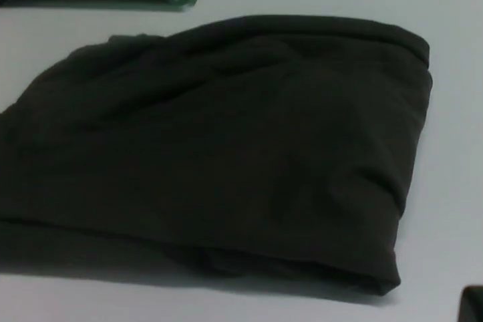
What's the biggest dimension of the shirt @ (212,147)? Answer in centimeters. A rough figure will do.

30

